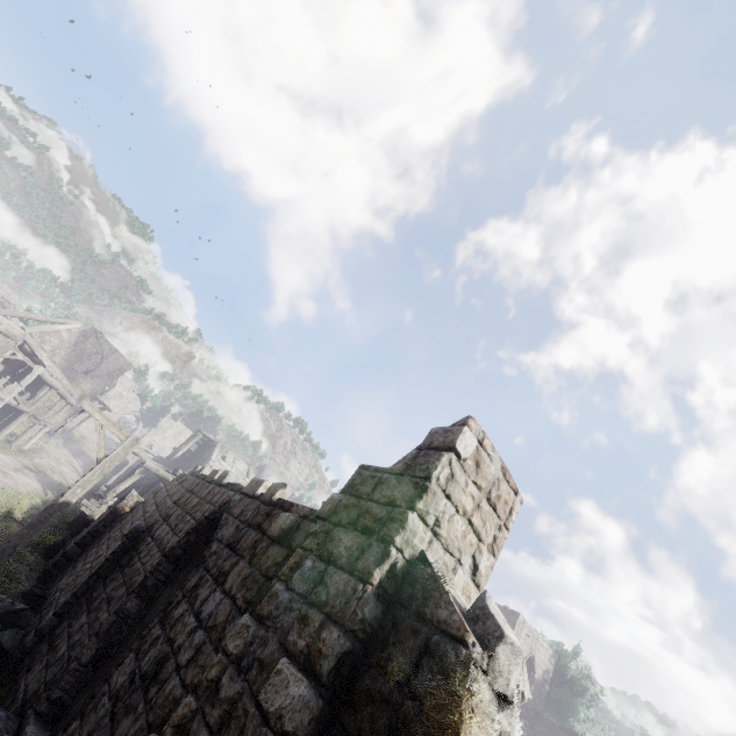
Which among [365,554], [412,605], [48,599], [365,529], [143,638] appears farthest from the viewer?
[48,599]

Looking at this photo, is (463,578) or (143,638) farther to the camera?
(143,638)

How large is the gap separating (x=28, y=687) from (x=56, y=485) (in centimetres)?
2589

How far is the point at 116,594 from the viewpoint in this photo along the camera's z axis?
7.52 m

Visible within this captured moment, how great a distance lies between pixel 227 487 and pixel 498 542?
6046mm

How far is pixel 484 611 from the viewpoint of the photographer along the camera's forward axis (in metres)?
2.76

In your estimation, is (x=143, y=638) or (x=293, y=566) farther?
(x=143, y=638)

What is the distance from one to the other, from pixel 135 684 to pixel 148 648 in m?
0.49

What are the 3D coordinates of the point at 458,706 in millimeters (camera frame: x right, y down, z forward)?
(534, 2001, 2170)

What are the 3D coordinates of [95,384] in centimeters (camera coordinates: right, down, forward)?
(-3032, 204, 4131)

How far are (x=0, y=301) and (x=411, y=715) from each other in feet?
261

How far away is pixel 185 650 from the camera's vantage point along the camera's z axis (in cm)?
444

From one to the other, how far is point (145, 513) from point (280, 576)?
31.7 ft

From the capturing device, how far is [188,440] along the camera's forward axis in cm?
4201

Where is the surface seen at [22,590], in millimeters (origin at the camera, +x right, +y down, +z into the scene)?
(-10214, 6629, 10896)

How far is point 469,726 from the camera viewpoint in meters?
2.21

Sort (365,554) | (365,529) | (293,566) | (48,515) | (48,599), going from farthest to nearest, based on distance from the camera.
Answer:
(48,599)
(48,515)
(293,566)
(365,529)
(365,554)

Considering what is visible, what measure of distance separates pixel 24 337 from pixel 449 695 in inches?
1200

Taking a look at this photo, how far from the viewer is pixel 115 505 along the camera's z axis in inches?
540

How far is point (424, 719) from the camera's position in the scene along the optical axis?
2.22 metres

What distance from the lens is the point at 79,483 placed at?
7889 mm

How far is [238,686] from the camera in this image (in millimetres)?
2995

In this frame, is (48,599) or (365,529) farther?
(48,599)
